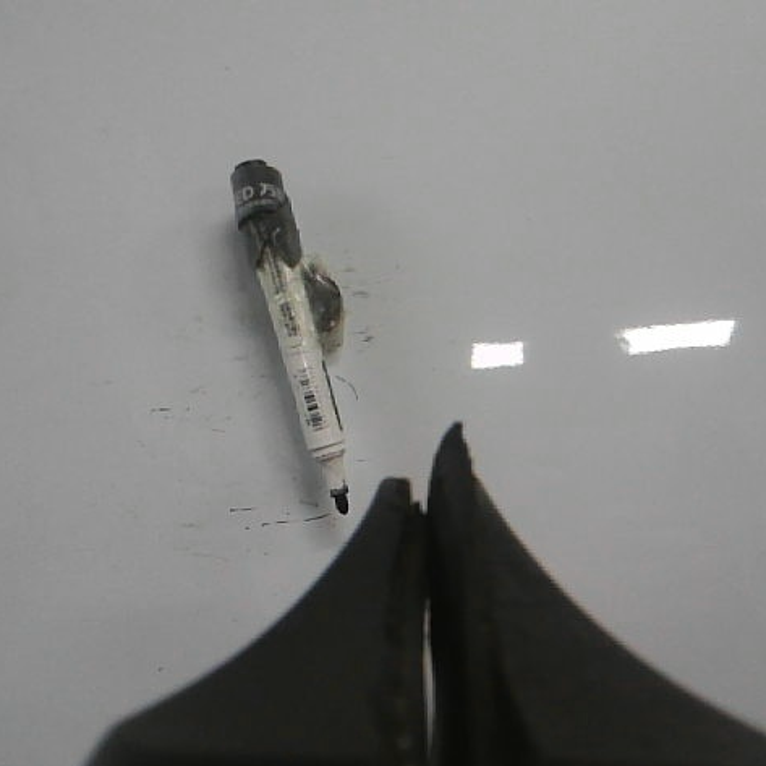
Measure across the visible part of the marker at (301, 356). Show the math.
Physical span ≈ 14.0 cm
Edges: (249, 160), (343, 512)
Span in the image = √((343 − 249)² + (512 − 160)²) = 364 px
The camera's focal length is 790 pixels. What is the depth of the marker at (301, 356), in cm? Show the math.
Depth = focal length × physical span ÷ span in the image = 790 × 14.0 ÷ 364 = 30.4 cm
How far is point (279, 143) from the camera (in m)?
0.332
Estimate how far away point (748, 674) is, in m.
0.311
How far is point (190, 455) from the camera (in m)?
0.319
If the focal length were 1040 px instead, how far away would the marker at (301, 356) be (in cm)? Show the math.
Depth = focal length × physical span ÷ span in the image = 1040 × 14.0 ÷ 364 = 40.0 cm
